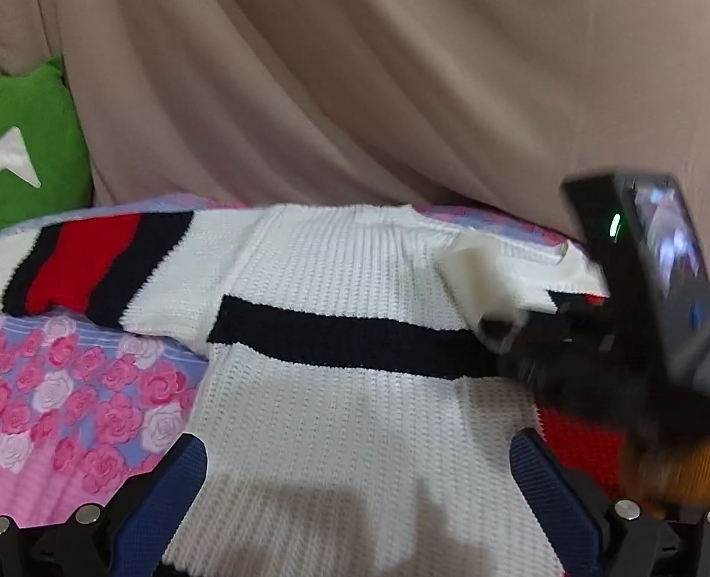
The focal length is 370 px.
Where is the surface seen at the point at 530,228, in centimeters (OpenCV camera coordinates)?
(19.6, -7.1, 38.6)

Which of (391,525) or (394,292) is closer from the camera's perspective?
(391,525)

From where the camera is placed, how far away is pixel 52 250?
259 millimetres

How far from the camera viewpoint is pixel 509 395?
7.88 inches

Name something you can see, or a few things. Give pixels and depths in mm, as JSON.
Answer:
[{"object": "sweater", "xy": [344, 415], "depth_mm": 183}, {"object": "beige drape", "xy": [417, 80], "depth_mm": 328}]

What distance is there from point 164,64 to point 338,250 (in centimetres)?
34.2

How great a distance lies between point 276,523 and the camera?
13.6 centimetres

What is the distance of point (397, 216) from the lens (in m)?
0.316

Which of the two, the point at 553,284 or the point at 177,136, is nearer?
the point at 553,284

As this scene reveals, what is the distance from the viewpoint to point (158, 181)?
453mm

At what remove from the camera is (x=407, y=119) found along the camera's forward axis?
371 mm

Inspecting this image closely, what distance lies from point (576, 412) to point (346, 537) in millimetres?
110

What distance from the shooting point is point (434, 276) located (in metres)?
0.263

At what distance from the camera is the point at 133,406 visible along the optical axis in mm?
178

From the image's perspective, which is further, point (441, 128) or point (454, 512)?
point (441, 128)

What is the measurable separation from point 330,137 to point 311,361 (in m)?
0.293

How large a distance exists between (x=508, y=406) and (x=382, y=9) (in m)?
0.342

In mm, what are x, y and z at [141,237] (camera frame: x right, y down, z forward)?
(-177, -46, 273)
